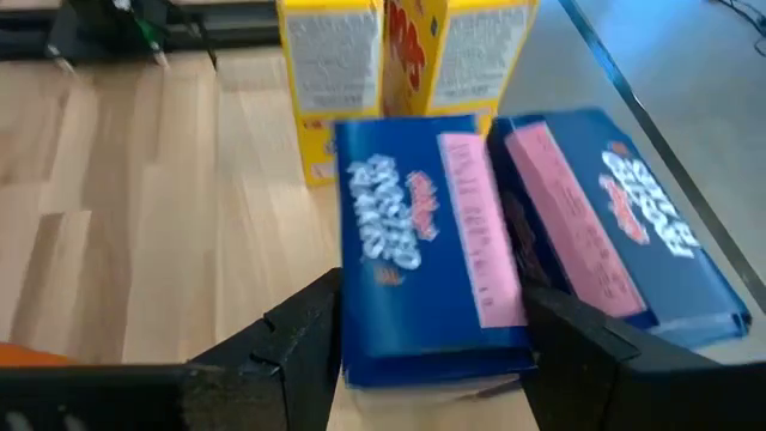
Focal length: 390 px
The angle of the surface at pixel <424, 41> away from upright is 1 deg.
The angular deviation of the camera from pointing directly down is 29 deg.
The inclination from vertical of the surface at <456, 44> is 1 deg.
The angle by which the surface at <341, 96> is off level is 89 deg.
